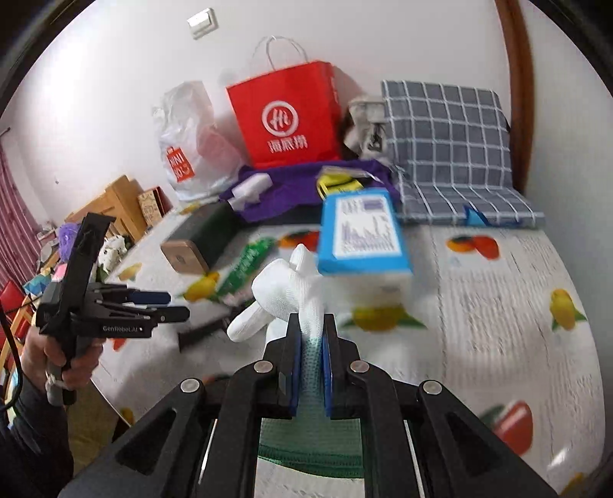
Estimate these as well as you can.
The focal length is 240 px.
* **camera depth of the spot at pixel (482, 272):** 0.23 meters
* **the red paper bag at pixel (287, 115) z-depth:** 0.45 meters
* **the spot at pixel (382, 193) depth value:** 0.29 meters
* **the white glove at pixel (284, 291) depth:** 0.12 meters
* **closer to camera (the white plastic bag at pixel (188, 146) vs the spot at pixel (317, 228)):** The spot at pixel (317, 228)
* **the grey checked cloth at pixel (448, 142) camera range:** 0.35 meters
* **dist the red paper bag at pixel (287, 115) to the white plastic bag at pixel (188, 146):** 0.25 meters
